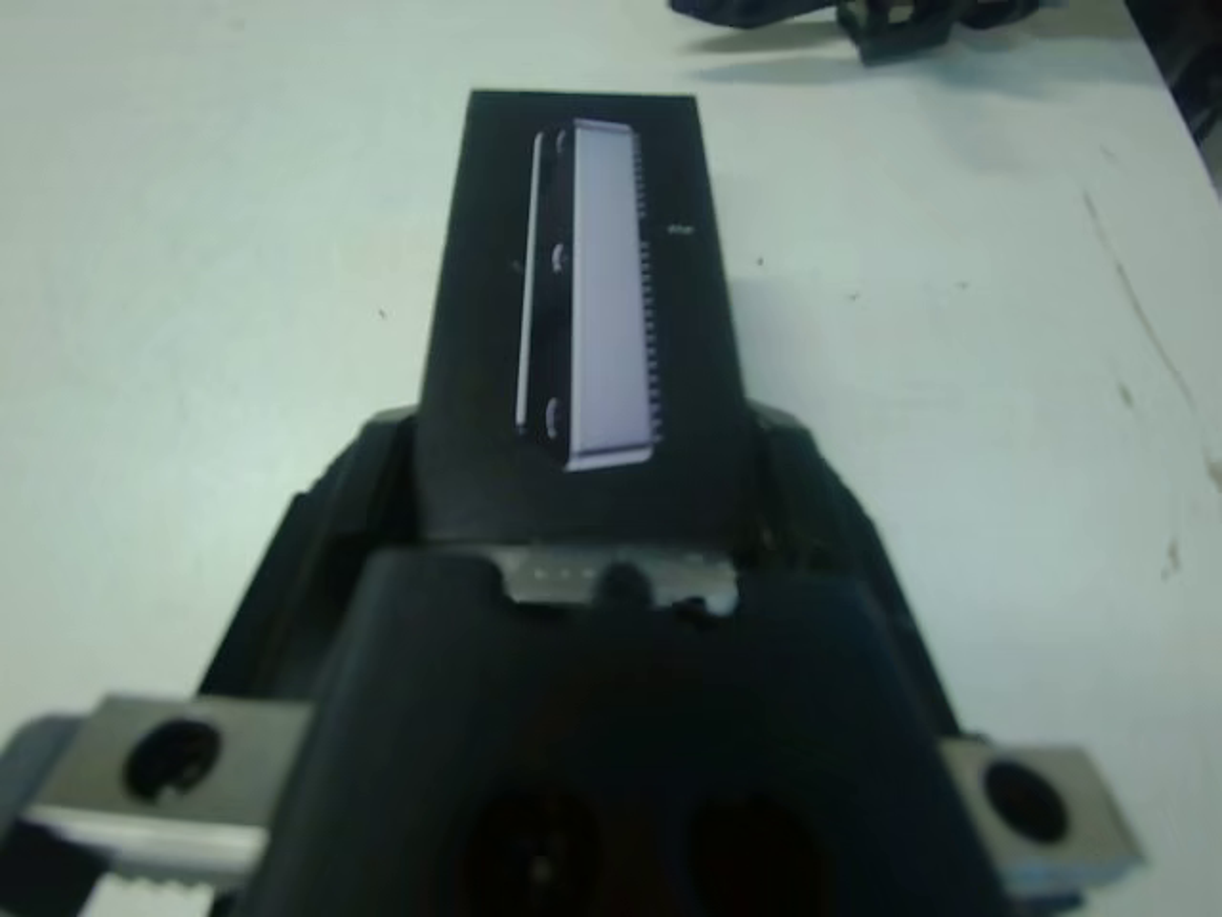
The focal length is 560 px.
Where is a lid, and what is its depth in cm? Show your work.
Position in the image: (579, 352)
Edge pixels: (434, 316), (730, 323)
Size in pixels = √((730 − 434)² + (323 − 316)²) = 296 px
Physical size ≈ 5.5 cm
Distance from the camera = focal length × physical size ÷ size in pixels = 560 × 5.5 ÷ 296 = 10.4 cm
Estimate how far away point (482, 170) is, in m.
0.122
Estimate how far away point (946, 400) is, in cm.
17.3
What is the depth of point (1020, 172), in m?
0.201
